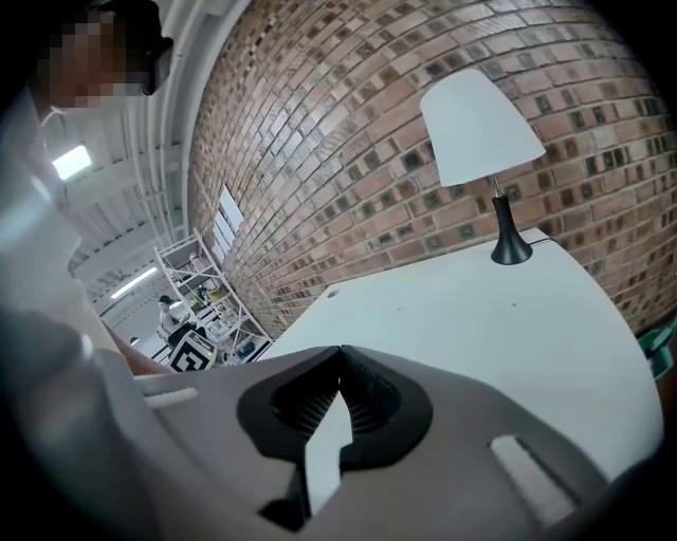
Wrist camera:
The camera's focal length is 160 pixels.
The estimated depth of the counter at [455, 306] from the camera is 25.6 cm.
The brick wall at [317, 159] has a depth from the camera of 49.9 cm.
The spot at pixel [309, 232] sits 70.3 cm from the camera.
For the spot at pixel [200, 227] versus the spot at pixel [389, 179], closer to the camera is the spot at pixel [389, 179].
